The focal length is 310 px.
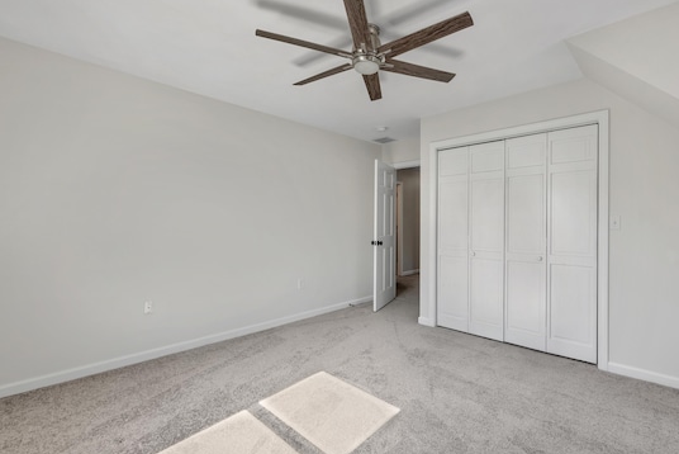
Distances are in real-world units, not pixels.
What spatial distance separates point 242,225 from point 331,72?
2.08 metres

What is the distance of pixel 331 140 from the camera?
436 cm

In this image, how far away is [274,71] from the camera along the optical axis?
2647mm

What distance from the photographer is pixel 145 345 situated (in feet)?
9.78

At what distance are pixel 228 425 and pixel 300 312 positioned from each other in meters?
2.10

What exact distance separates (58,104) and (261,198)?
5.92 feet

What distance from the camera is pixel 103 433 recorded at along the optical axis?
1984mm

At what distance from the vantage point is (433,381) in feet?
7.84

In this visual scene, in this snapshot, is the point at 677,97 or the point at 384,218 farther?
the point at 384,218

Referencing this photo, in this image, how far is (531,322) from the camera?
292cm

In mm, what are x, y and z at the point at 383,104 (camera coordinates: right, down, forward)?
(491, -1319, 3271)

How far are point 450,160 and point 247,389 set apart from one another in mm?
3044

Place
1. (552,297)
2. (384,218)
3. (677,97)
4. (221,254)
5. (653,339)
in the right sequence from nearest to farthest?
(677,97) → (653,339) → (552,297) → (221,254) → (384,218)

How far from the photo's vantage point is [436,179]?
363cm

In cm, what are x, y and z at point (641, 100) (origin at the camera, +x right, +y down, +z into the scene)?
(227, -95, 210)

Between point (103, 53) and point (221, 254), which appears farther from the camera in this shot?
point (221, 254)

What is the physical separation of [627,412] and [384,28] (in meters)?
2.99

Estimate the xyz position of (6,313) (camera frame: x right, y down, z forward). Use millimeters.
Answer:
(-2349, 615, 2433)

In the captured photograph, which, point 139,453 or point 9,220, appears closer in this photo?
point 139,453

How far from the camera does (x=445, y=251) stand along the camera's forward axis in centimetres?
359

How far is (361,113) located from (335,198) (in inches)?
50.9

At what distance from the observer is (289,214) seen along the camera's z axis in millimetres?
3956

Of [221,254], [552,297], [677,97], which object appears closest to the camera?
[677,97]
